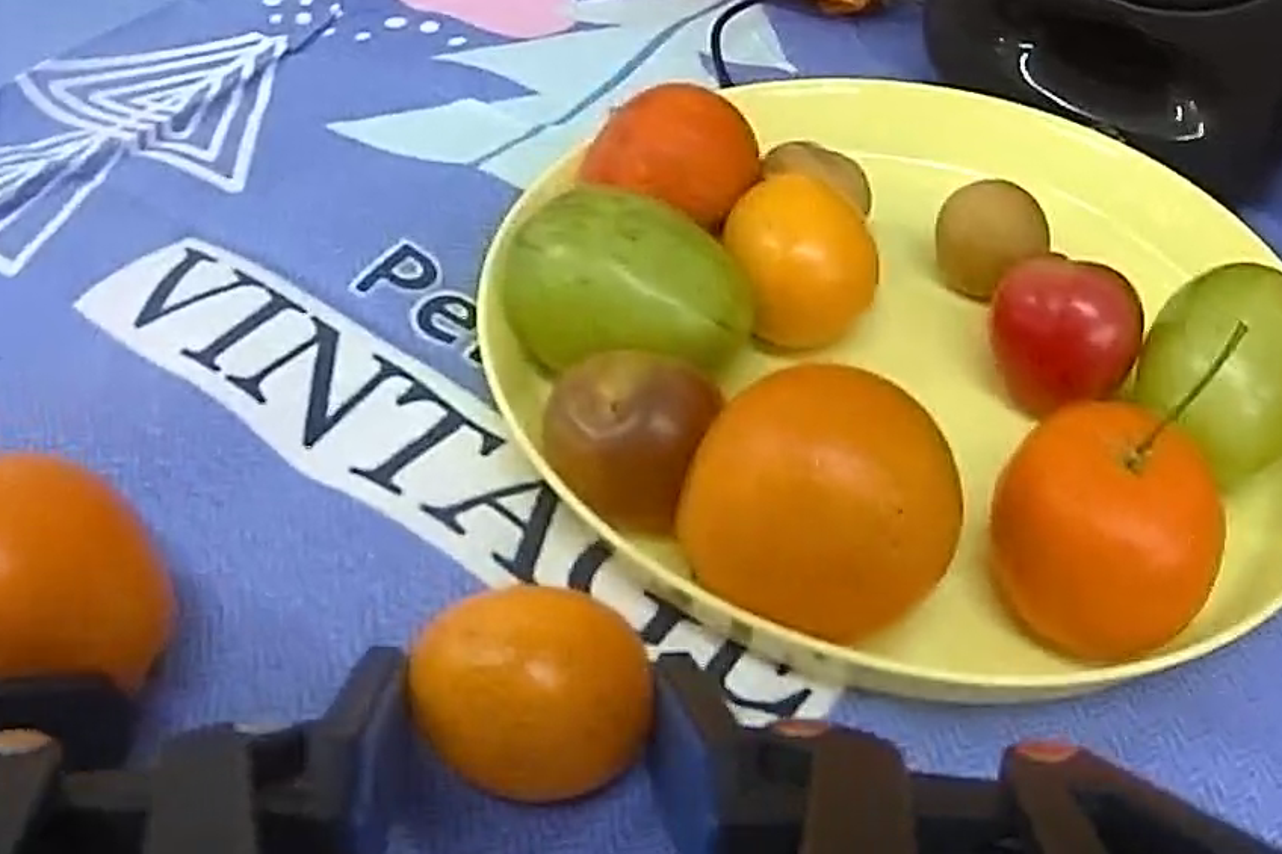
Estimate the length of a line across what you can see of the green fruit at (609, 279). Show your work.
Actual size ≈ 4.5 cm
Opposite edges: (502, 278), (746, 281)
Size in the image = √((746 − 502)² + (281 − 278)²) = 244 px
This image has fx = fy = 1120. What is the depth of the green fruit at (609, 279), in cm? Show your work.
Distance = focal length × actual size / size in the image = 1120 × 4.5 / 244 = 20.7 cm
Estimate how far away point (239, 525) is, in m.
0.188
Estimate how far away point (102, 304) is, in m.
0.229
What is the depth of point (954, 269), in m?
0.234
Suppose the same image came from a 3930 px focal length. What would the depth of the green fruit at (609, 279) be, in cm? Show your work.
Distance = focal length × actual size / size in the image = 3930 × 4.5 / 244 = 72.5 cm
